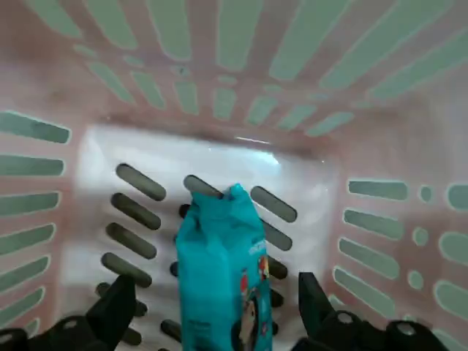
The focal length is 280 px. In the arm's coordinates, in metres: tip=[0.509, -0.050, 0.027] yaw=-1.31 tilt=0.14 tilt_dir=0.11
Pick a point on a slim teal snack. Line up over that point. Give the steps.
Slim teal snack: pixel (219, 281)
Where the gripper would land: (219, 275)
Error right in the image ~ 0.002 m
Error up in the image ~ 0.007 m (measured parallel to the ground, though from here the point appears below the landing spot)
Image right, in the arm's axes = (cos(yaw), sin(yaw)) = (cos(-1.31), sin(-1.31)) = (0.258, -0.966)
Image up, in the arm's axes = (-sin(yaw), cos(yaw)) = (0.966, 0.258)
Move = error right * image right + error up * image up = 0.002 * (0.258, -0.966) + 0.007 * (0.966, 0.258) = (0.007, 0.000) m
Goal = tip + move = (0.509, -0.050) + (0.007, 0.000) = (0.516, -0.050) m
Length of the move = sqrt(0.007**2 + 0.000**2) = 0.007 m
Lined up already (within 0.02 m)? 0.007 < 0.02, so yes
